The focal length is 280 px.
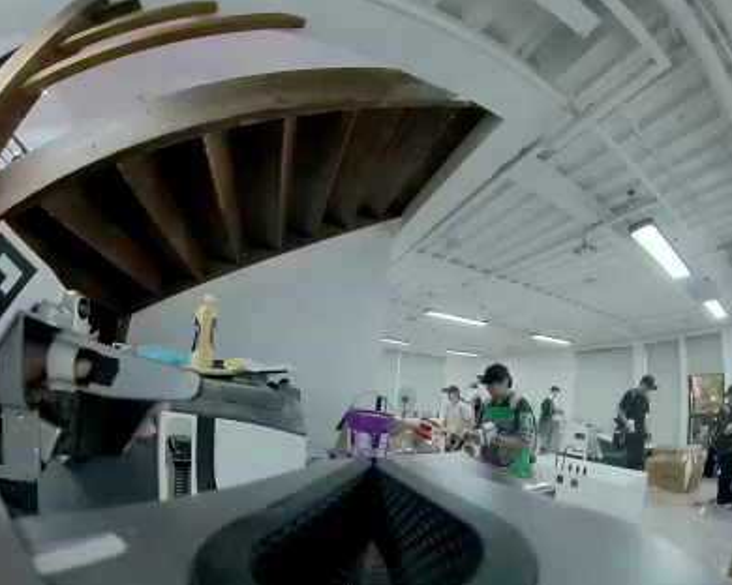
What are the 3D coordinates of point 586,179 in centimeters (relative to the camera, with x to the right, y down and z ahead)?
(154.1, -83.8, 164.9)

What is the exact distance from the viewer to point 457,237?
2.716m

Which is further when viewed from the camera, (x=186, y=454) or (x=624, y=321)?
(x=624, y=321)

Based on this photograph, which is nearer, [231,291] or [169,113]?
[169,113]

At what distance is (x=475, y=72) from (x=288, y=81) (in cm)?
75.2

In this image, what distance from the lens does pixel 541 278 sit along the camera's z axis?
316.7 centimetres

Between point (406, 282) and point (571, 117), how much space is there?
9.705 ft

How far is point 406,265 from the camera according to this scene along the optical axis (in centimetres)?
341.3

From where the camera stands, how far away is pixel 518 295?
12.175ft

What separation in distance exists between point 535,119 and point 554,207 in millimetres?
1138

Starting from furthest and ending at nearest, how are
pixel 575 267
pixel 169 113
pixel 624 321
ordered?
pixel 624 321
pixel 575 267
pixel 169 113

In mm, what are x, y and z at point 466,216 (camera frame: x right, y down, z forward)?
(872, -676, 2387)

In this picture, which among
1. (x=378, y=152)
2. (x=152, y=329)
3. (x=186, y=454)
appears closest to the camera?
(x=186, y=454)

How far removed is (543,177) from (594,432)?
5179mm

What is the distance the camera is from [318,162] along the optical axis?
1304mm

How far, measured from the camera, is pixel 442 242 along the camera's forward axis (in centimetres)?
287.5

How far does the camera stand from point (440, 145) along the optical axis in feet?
5.368

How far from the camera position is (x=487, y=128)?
1.326 m

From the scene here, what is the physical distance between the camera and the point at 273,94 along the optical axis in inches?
32.32

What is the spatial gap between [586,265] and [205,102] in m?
3.498

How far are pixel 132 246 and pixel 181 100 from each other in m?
0.850

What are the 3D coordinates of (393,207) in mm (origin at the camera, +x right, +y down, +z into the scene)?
(221, -707, 2310)

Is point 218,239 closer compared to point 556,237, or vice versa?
point 218,239
